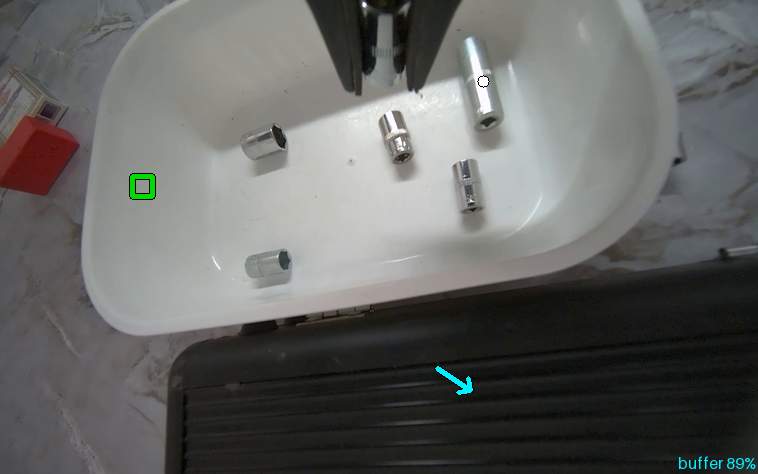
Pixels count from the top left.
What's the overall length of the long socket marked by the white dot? Approximately 2.0 inches.
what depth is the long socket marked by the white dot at Approximately 5.7 inches.
